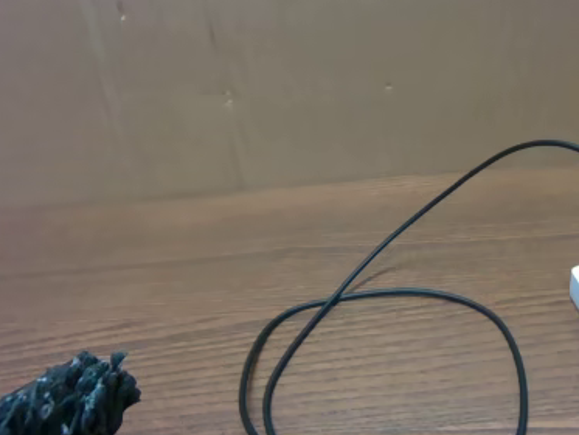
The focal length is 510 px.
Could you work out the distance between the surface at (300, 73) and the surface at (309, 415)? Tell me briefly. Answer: 0.395 meters or so.
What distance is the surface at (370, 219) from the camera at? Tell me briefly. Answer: Depth: 0.539 meters.
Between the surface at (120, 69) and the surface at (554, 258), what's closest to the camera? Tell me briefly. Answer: It looks like the surface at (554, 258) is nearer.
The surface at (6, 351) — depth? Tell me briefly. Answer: I'd estimate 0.444 meters.
